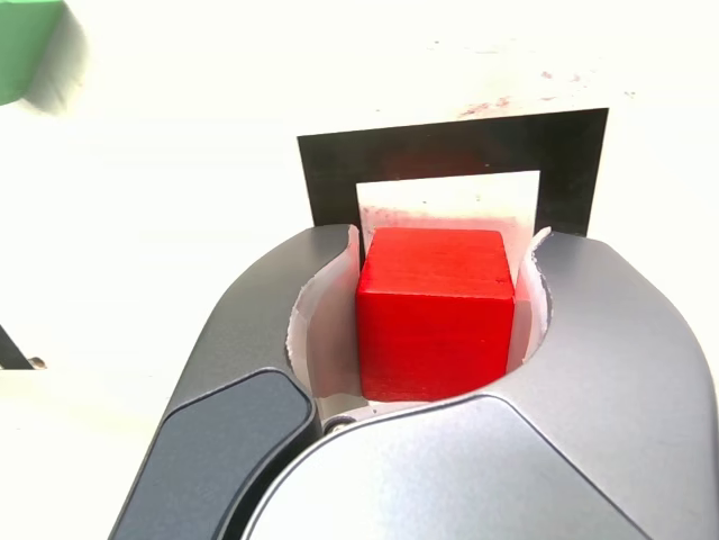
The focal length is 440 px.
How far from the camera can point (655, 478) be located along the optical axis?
0.051m

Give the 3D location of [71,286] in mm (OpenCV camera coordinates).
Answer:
(-129, 7, 197)

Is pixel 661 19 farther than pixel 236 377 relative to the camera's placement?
Yes

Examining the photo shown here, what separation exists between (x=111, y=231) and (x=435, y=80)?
138 millimetres

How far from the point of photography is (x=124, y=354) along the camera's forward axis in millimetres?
219

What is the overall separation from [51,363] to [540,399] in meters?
0.254

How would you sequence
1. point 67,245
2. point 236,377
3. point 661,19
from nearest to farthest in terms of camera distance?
1. point 236,377
2. point 661,19
3. point 67,245

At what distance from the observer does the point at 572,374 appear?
0.211 ft

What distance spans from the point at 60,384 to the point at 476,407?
10.07 inches

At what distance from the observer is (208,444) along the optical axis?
6.4 cm

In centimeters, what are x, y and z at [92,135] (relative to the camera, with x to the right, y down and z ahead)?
(-9.4, -4.8, 15.6)

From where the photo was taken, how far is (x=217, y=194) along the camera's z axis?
163 mm

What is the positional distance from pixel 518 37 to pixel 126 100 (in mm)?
126

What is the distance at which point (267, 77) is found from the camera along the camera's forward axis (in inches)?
5.42

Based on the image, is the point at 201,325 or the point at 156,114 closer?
the point at 156,114

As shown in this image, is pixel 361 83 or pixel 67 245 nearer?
pixel 361 83

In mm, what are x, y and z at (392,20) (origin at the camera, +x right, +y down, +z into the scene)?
(11, -72, 125)

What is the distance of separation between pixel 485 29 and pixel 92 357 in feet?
0.747

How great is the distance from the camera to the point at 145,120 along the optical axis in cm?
15.0

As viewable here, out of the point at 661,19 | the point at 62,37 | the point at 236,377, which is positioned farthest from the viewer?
the point at 62,37

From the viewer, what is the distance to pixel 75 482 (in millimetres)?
297

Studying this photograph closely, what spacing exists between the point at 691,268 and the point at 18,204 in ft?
0.851

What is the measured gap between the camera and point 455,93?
0.134 meters
